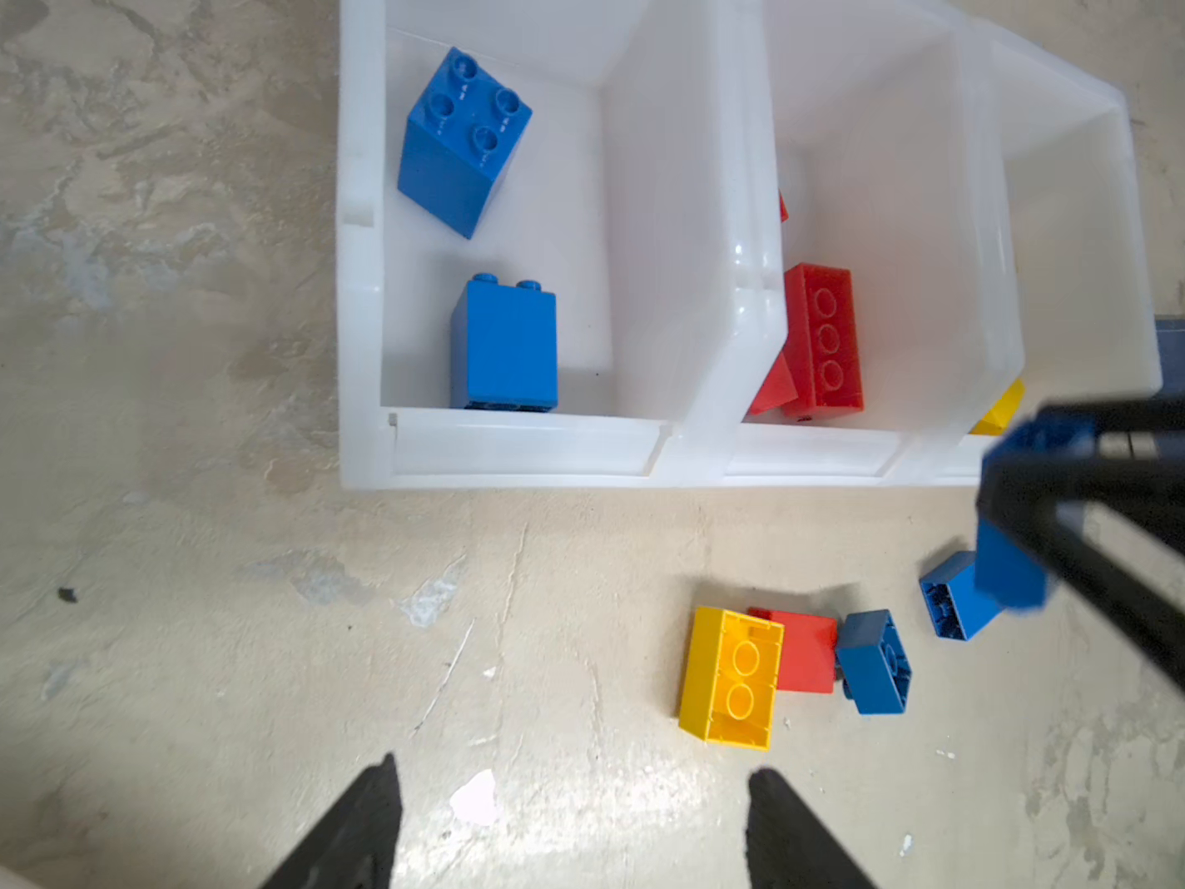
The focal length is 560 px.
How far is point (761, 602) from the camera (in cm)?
26.4
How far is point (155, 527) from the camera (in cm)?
17.7
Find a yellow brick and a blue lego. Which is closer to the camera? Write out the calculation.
Yellow brick: pixel (732, 660), depth ≈ 22.9 cm
Blue lego: pixel (472, 116), depth ≈ 18.7 cm
Comparison: 18.7 < 22.9
Closer: blue lego
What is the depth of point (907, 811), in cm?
28.5
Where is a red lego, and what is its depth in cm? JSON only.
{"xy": [810, 633], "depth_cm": 25.3}
